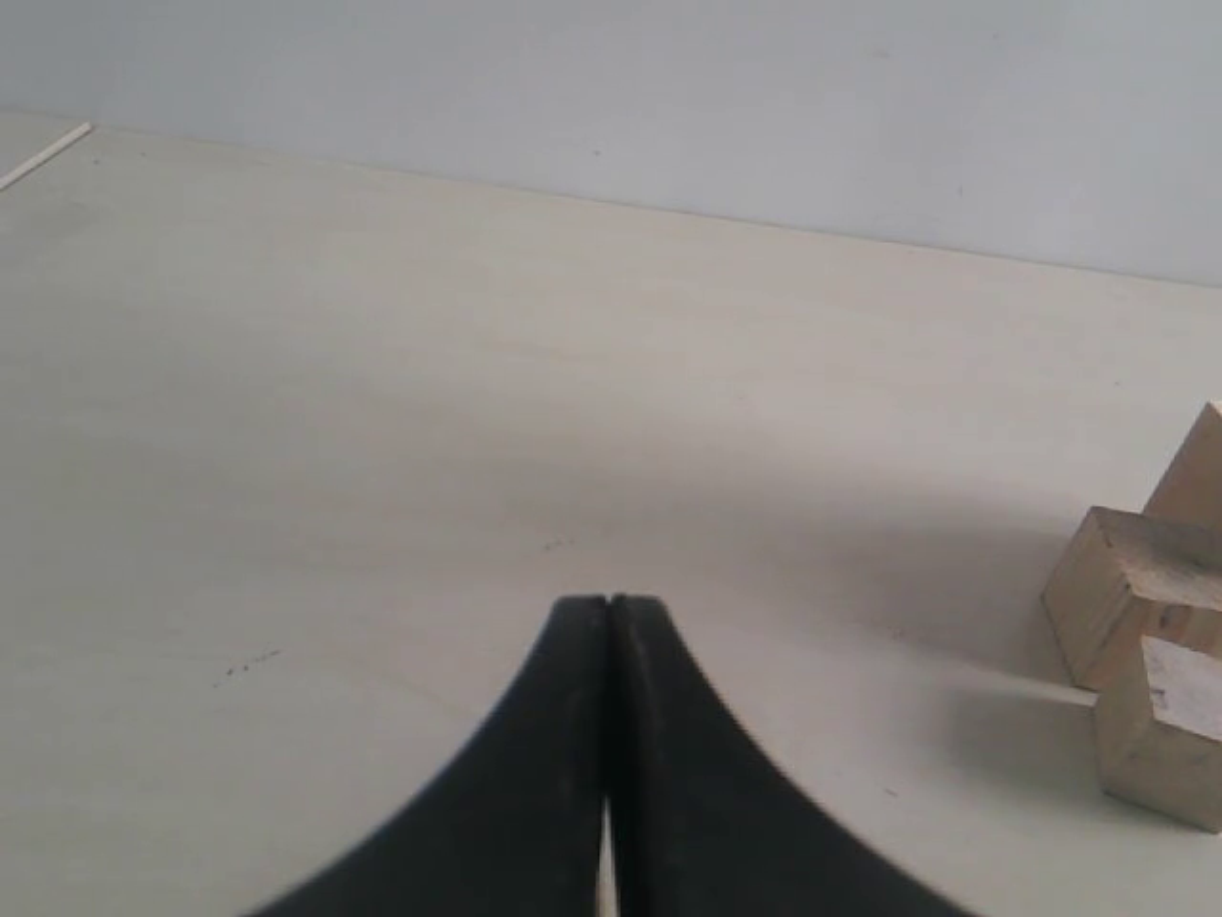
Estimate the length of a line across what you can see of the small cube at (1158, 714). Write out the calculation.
Actual size ≈ 5.5 cm
Endpoints: (1158, 640), (1158, 810)
Size in pixels = 810 - 640 = 170 px
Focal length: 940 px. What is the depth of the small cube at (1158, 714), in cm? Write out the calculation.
Distance from the camera = focal length * actual size / size in pixels = 940 * 5.5 / 170 = 30.4 cm
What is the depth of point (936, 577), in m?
0.396
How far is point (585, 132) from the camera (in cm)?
65.8
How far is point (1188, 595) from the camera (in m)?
0.332
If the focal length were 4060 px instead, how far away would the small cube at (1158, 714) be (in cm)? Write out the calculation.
Distance from the camera = focal length * actual size / size in pixels = 4060 * 5.5 / 170 = 131.4 cm
